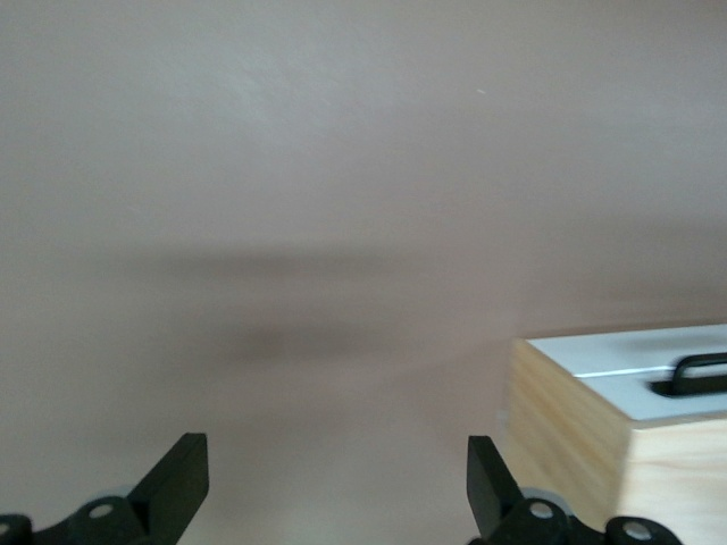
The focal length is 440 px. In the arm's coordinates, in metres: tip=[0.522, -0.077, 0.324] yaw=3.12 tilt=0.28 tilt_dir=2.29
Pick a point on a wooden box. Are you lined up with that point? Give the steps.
Wooden box: at (594, 437)
Spot straight below the gripper: (298, 249)
Error right in the picture ≈ 0.263 m
Error up in the picture ≈ -0.163 m
Picture right, in the arm's axes = (cos(yaw), sin(yaw)) = (cos(3.12), sin(3.12)) = (-1.000, 0.022)
Picture up, in the arm's axes = (-sin(yaw), cos(yaw)) = (-0.022, -1.000)
Move = error right * picture right + error up * picture up = 0.263 * (-1.000, 0.022) + (-0.163) * (-0.022, -1.000) = (-0.259, 0.169) m
Goal = tip + move = (0.522, -0.077) + (-0.259, 0.169) = (0.263, 0.092) m
Distance to move = sqrt((-0.259)^2 + 0.169^2) = 0.309 m
Lined up (within 0.02 m)? 0.309 >= 0.02, so no
